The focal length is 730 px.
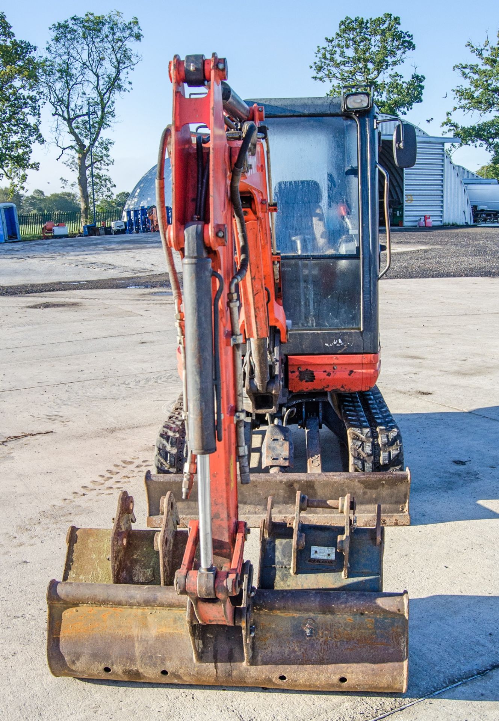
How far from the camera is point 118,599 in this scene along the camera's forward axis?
3389 mm

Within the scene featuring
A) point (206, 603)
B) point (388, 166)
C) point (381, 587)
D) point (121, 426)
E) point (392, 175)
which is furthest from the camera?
point (392, 175)

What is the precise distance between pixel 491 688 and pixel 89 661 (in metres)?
1.86

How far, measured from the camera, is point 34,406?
26.6 feet

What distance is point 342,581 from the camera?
140 inches

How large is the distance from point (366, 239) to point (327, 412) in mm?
1663

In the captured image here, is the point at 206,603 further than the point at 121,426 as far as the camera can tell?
No

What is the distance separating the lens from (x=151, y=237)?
35.3 metres

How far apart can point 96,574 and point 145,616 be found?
1.30 feet

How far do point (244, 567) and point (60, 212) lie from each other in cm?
4709

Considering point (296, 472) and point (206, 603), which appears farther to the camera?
point (296, 472)

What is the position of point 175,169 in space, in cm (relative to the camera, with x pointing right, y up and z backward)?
(-29, 76, -290)

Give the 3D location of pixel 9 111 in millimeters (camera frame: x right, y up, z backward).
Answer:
(-12900, 13426, -39344)

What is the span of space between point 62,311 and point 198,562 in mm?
13111

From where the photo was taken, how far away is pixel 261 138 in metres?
4.23

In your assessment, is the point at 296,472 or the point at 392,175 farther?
the point at 392,175

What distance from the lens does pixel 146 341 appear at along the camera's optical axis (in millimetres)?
11844

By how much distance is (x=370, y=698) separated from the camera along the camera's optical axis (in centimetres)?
333

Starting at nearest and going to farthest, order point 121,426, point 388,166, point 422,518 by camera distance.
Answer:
point 422,518, point 121,426, point 388,166

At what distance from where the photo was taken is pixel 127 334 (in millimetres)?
12555

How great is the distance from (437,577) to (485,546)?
57 centimetres

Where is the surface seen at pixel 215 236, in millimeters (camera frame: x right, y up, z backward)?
(-133, 479, -2818)

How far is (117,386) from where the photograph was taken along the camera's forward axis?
8.98 m
